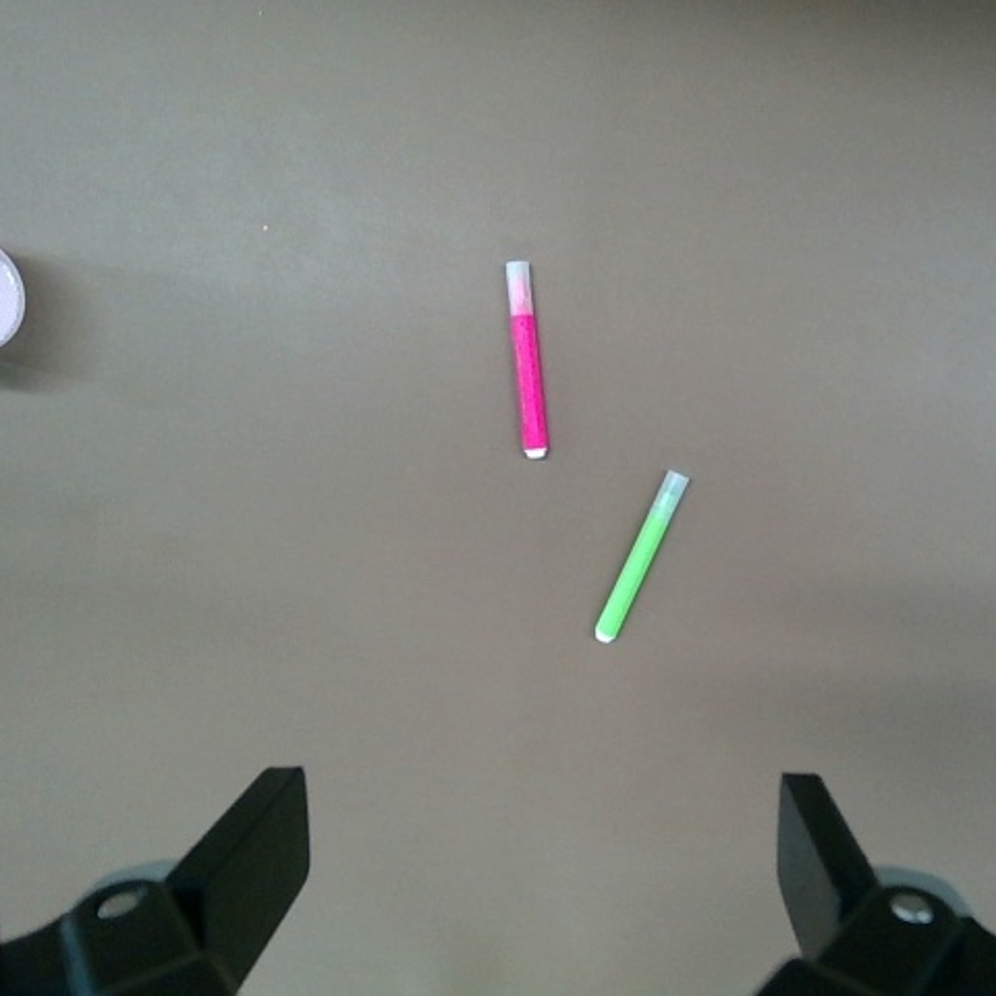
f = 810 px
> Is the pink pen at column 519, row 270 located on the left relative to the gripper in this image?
Yes
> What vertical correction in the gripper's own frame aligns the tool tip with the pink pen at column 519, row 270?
16.9 cm up
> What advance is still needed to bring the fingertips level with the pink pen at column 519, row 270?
39.6 cm
